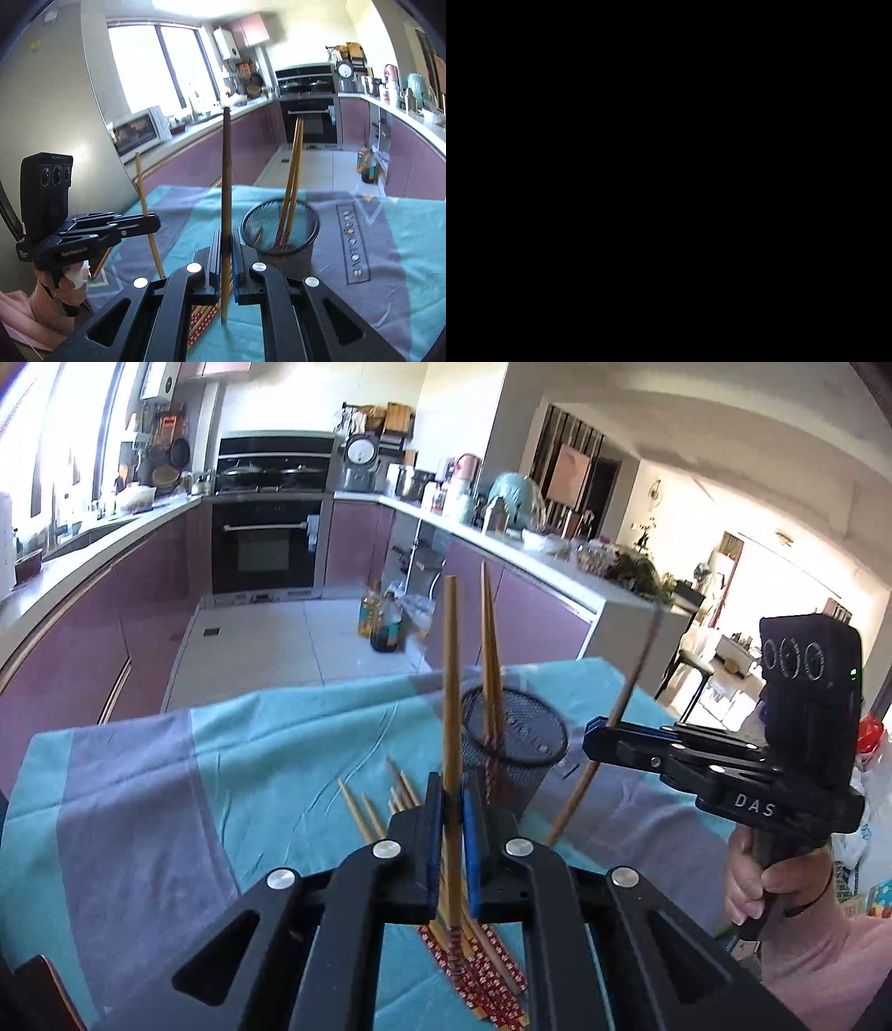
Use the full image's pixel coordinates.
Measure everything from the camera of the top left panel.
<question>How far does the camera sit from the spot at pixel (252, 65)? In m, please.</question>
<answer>2.336</answer>
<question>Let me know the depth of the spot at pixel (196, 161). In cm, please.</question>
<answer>102.6</answer>
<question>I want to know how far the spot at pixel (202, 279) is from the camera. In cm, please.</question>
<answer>7.9</answer>
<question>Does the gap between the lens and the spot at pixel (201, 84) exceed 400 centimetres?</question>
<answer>No</answer>
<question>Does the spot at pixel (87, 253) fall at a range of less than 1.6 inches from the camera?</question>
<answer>No</answer>
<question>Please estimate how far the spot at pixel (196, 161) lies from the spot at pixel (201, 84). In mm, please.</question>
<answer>1672</answer>
